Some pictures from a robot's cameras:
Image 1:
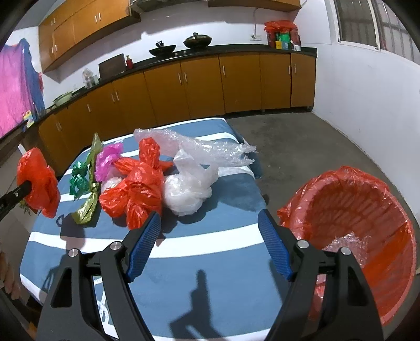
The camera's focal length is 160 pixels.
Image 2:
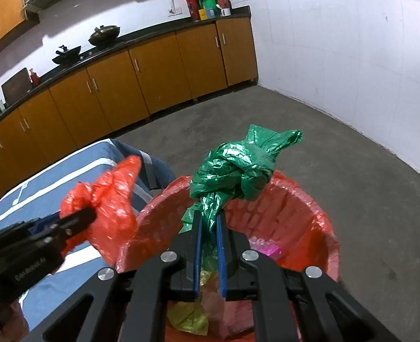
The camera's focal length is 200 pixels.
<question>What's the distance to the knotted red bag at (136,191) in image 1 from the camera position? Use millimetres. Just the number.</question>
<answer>189</answer>
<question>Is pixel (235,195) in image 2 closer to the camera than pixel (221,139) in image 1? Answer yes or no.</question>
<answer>Yes.</answer>
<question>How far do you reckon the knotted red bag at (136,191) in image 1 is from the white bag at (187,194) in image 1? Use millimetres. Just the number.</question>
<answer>65</answer>
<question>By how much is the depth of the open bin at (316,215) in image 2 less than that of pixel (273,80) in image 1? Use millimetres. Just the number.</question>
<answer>1216</answer>
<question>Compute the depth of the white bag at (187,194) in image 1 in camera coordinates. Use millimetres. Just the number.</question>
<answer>202</answer>
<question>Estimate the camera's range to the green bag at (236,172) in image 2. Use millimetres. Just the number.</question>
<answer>113</answer>
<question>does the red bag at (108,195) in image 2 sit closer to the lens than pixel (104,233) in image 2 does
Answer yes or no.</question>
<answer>No.</answer>
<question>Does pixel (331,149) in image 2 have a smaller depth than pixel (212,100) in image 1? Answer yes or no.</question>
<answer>Yes.</answer>
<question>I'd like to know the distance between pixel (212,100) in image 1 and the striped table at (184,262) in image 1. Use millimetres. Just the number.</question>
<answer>1645</answer>
